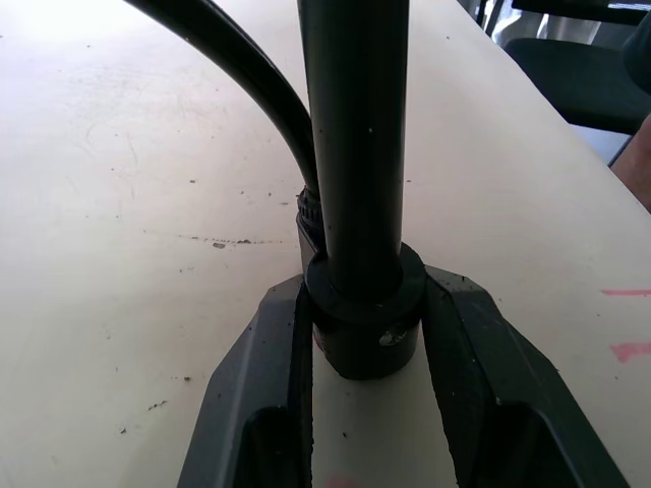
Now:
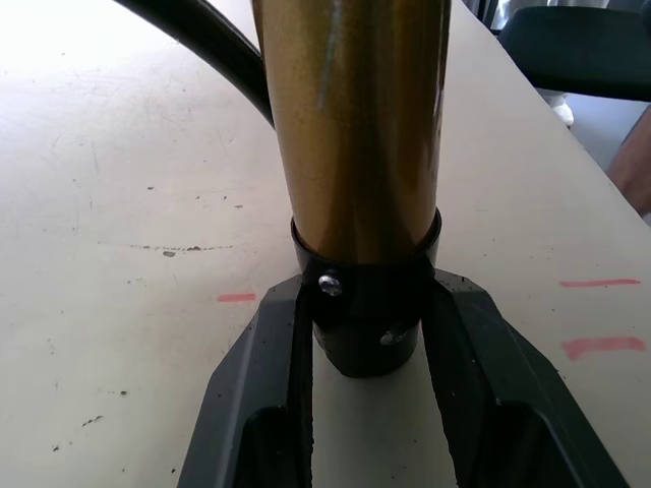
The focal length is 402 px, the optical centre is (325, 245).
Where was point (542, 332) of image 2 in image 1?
[590, 335]
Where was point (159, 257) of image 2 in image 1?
[209, 248]
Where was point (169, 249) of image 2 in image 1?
[218, 241]
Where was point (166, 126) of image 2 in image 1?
[202, 123]
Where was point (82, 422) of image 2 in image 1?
[148, 406]
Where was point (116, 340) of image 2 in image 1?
[173, 327]
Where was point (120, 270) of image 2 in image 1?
[170, 259]
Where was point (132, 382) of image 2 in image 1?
[195, 369]
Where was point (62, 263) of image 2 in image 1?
[109, 250]
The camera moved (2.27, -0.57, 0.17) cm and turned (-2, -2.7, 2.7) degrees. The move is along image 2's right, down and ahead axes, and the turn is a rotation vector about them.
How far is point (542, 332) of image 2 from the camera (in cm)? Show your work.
Match in image 1: (590, 335)
Lens distortion: small
Corrected for the turn = (590, 335) rotated by (2, 2.7, -2.7) degrees = (620, 310)
Disparity in x = 620 - 542 = 78 px
Pixels from centre = 620 - 325 = 295 px
Depth = (focal length × move right - pixels from centre × move ahead) / disparity = (402 × 2.27 - 295 × 0.17) / 78 = (912.54 - 50.15) / 78 = 862.39 / 78 = 11.1 cm
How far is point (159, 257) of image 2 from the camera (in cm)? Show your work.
Match in image 1: (209, 248)
Lens distortion: small
Corrected for the turn = (209, 248) rotated by (2, 2.7, -2.7) degrees = (229, 239)
Disparity in x = 229 - 159 = 70 px
Pixels from centre = 229 - 325 = -96 px
Depth = (focal length × move right - pixels from centre × move ahead) / disparity = (402 × 2.27 - (-96) × 0.17) / 70 = (912.54 - (-16.32)) / 70 = 928.86 / 70 = 13.3 cm
